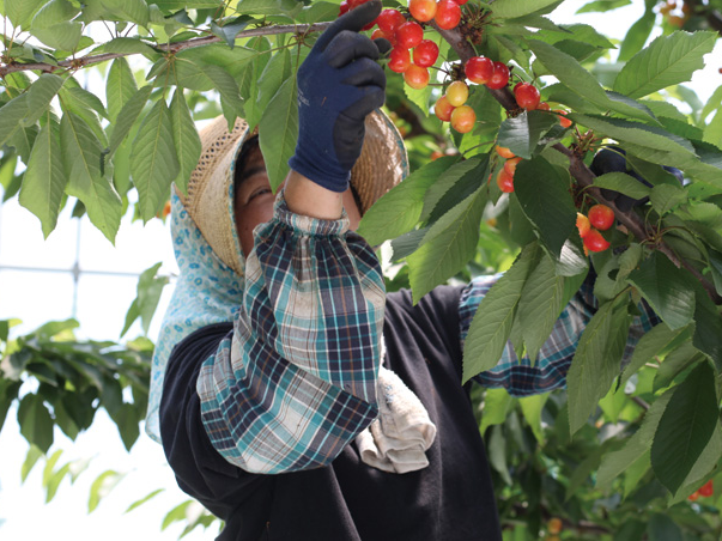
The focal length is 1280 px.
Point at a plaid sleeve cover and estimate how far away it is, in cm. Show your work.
Position in the image: (296, 348)
Edge pixels: (265, 473), (332, 222)
Size in pixels = √((332 - 265)² + (473 - 222)²) = 260 px
Real size ≈ 24.1 cm
Distance from the camera = focal length · real size / size in pixels = 1280 · 24.1 / 260 = 118.6 cm
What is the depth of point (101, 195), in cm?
108.3
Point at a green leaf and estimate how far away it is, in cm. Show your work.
Position in the image: (496, 317)
Edge pixels: (465, 382), (529, 245)
Size in pixels = √((529 - 465)² + (382 - 245)²) = 151 px
Real size ≈ 12.3 cm
Distance from the camera = focal length · real size / size in pixels = 1280 · 12.3 / 151 = 104.3 cm
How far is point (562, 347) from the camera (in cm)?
145.9
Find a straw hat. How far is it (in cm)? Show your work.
Position in the image: (222, 177)
Edge pixels: (181, 199), (404, 151)
Size in pixels = √((404 - 181)² + (199 - 151)²) = 228 px
Real size ≈ 27.9 cm
Distance from the camera = focal length · real size / size in pixels = 1280 · 27.9 / 228 = 156.6 cm
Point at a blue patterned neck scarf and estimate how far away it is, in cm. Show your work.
Position in the image: (190, 299)
Edge pixels: (157, 441), (200, 232)
Size in pixels = √((200 - 157)² + (441 - 232)²) = 213 px
Real size ≈ 25.5 cm
Distance from the camera = focal length · real size / size in pixels = 1280 · 25.5 / 213 = 153.2 cm
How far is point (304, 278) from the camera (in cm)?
115.6
